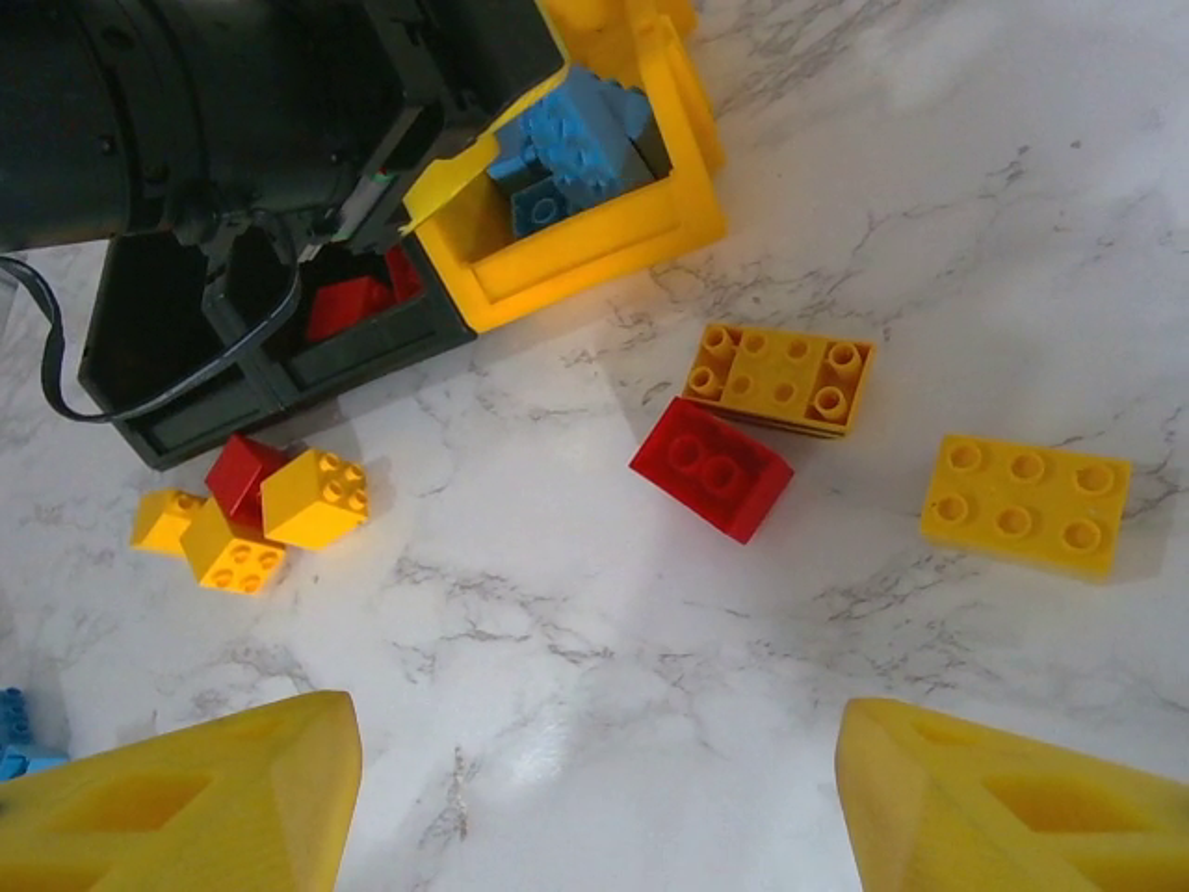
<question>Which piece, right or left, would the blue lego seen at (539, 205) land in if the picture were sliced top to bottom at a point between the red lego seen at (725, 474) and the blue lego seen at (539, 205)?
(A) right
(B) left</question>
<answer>(B) left</answer>
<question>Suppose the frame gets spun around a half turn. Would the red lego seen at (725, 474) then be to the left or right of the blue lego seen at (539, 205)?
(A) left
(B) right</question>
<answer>(A) left</answer>
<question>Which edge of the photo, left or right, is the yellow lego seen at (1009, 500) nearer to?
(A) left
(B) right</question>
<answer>(B) right</answer>
